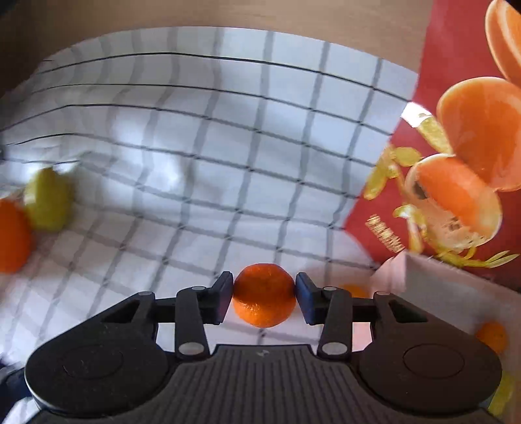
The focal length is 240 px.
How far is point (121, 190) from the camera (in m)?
0.201
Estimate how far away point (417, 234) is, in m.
0.168
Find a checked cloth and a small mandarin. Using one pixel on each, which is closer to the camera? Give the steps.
Checked cloth: at (228, 146), depth ≈ 20.0 cm
Small mandarin: at (264, 295), depth ≈ 12.2 cm
Comparison: 12.2 < 20.0
Closer: small mandarin
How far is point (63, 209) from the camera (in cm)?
18.7
